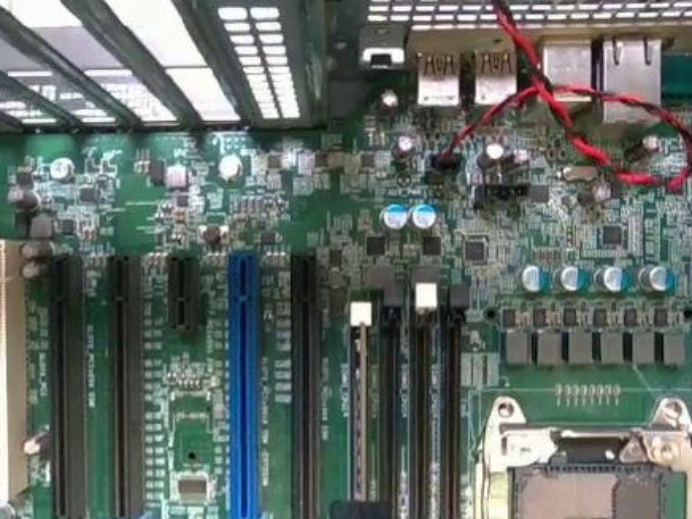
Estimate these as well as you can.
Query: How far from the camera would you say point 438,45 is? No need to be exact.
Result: 19 cm or so.
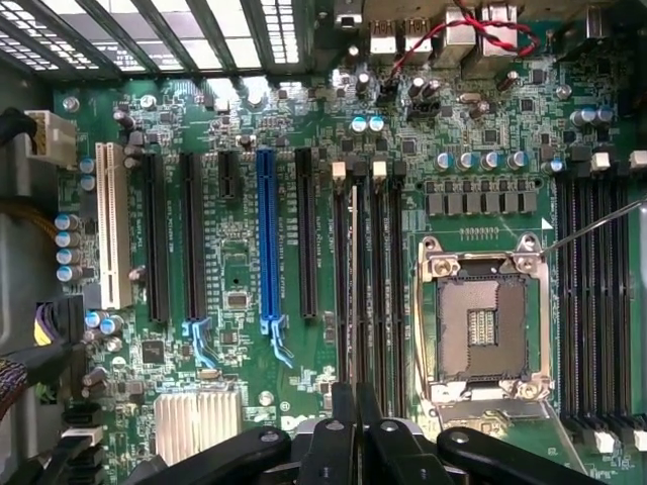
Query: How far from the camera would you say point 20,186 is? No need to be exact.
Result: 20 cm or so.
